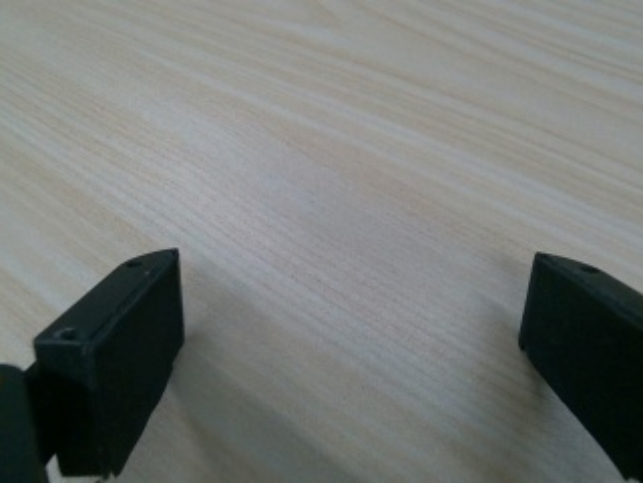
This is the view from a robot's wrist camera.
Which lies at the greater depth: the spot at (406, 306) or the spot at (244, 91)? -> the spot at (244, 91)
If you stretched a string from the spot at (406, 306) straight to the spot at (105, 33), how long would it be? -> 5.7 in
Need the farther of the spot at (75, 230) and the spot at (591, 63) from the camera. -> the spot at (591, 63)
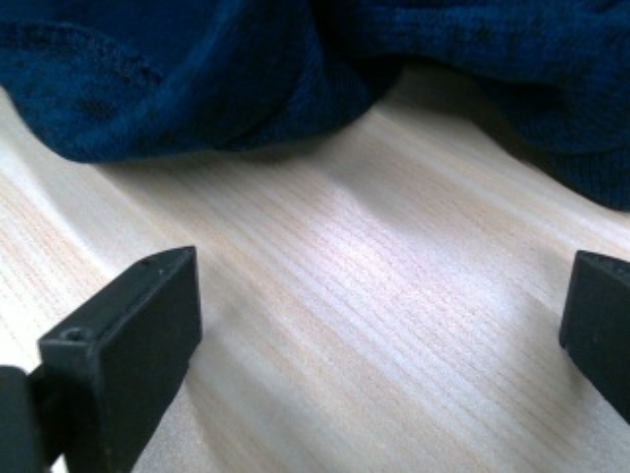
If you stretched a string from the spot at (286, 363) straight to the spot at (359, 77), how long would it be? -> 3.4 in
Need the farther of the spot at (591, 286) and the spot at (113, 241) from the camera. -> the spot at (113, 241)
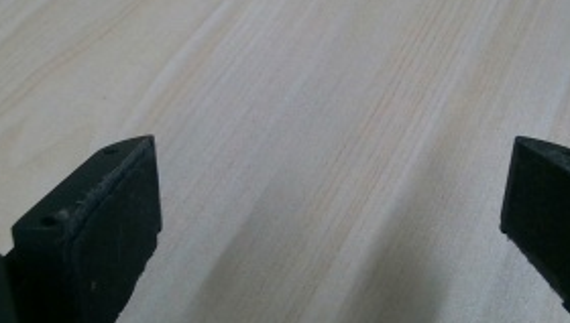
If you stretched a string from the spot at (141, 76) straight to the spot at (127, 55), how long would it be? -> 0.4 in
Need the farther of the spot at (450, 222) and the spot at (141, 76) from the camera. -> the spot at (141, 76)
